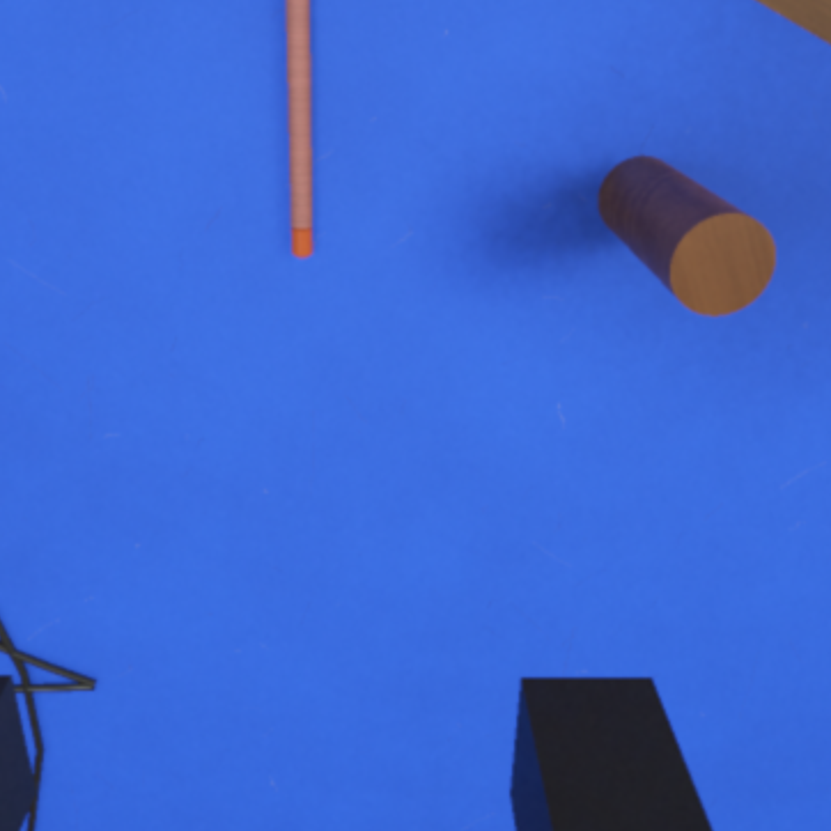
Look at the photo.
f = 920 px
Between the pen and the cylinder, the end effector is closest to the cylinder.
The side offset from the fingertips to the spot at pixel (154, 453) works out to 2.8 inches to the left.
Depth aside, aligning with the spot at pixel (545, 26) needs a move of 2.4 inches to the right and 2.2 inches up.
